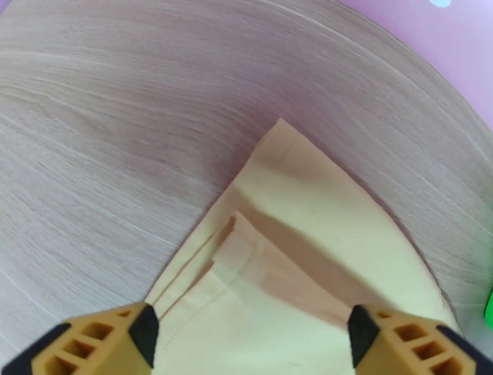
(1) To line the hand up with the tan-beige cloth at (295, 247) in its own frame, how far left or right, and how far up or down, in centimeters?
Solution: Right 2.6 cm and down 2.1 cm
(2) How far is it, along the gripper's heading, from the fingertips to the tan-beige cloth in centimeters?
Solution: 6.9 cm
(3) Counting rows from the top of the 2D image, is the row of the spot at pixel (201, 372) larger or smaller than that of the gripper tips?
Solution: Larger
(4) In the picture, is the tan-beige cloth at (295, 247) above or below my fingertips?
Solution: Above
